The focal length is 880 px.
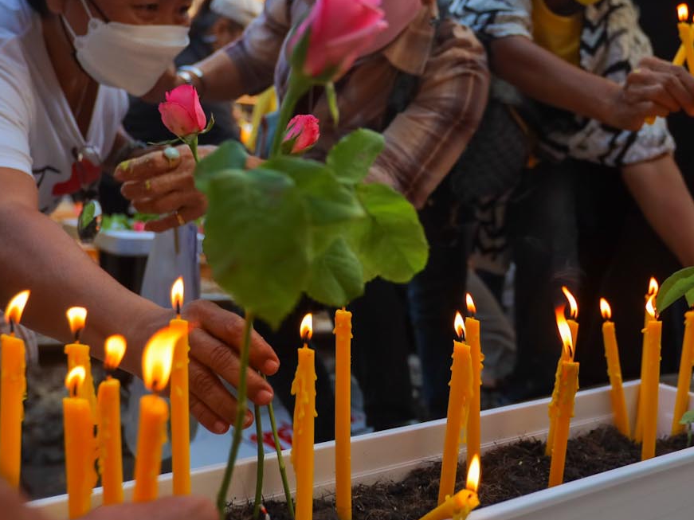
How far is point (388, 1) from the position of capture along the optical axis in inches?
59.2

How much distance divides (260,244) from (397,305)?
4.38ft

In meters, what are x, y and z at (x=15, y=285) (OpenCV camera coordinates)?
(-0.38, 0.03, 1.06)

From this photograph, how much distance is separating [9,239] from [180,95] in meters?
0.33

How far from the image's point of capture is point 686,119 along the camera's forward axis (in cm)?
201

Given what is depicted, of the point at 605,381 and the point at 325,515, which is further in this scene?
the point at 605,381

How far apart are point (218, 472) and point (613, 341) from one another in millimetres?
489

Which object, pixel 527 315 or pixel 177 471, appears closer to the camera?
pixel 177 471

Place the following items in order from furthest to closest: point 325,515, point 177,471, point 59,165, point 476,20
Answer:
point 476,20, point 59,165, point 325,515, point 177,471

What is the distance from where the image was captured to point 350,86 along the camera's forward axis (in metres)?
1.65

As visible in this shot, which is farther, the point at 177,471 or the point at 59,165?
the point at 59,165

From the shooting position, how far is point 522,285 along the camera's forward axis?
75.6 inches

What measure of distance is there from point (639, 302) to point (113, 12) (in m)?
1.33

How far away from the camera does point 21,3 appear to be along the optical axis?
4.51ft

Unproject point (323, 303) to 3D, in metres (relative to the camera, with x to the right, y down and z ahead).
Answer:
(-0.01, 0.03, 0.59)

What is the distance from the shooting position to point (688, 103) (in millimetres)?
1468

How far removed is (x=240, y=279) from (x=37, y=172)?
111 centimetres

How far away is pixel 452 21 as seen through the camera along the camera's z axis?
169 cm

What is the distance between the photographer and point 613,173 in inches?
75.5

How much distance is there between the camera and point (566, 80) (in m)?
1.67

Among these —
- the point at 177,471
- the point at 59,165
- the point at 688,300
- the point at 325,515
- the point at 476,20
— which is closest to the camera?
the point at 177,471

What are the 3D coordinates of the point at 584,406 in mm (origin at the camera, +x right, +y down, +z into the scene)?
(318, 194, 1155)

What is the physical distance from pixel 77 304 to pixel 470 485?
1.64 feet
